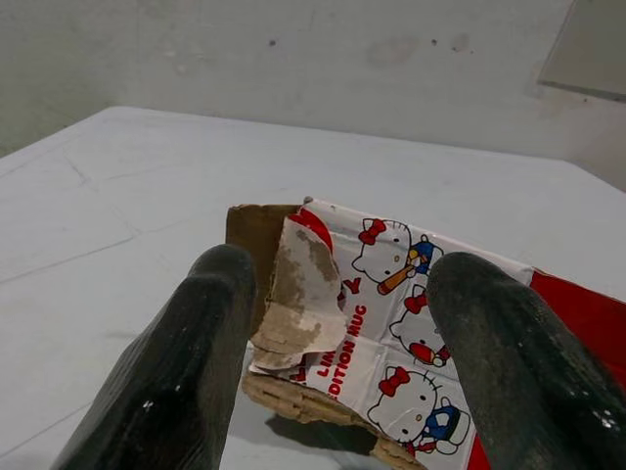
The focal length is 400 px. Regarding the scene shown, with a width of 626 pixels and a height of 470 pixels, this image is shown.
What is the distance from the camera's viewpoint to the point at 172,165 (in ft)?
1.45

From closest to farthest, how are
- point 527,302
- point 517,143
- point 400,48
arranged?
point 527,302 → point 400,48 → point 517,143

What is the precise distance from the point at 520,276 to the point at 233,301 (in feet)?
0.35

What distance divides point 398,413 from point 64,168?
1.298 feet

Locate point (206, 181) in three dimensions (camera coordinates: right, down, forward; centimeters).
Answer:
(-11.6, -5.7, 41.3)

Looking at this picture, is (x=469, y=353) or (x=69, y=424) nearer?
(x=469, y=353)

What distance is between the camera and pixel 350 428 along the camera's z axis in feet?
0.59

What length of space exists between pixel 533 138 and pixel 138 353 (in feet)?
3.08

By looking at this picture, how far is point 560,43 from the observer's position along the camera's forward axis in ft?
2.41

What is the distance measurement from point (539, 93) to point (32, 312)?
88.9 cm

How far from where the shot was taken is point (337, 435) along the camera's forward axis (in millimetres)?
178

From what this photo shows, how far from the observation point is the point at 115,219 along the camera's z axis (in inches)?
12.34

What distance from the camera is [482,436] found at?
0.262 ft

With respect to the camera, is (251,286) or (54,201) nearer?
(251,286)

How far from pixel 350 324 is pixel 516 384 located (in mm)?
105

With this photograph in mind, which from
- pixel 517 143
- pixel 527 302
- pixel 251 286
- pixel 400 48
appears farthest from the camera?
pixel 517 143

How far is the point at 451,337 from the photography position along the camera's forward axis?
0.304 feet

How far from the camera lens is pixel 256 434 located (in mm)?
172

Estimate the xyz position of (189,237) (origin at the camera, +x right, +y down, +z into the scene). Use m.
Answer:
(-0.099, 0.001, 0.306)

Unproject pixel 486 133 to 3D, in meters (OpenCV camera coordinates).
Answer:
(0.348, -0.213, 0.827)

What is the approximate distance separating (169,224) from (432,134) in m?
0.64

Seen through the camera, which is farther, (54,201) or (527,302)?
(54,201)

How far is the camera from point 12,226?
0.28 m
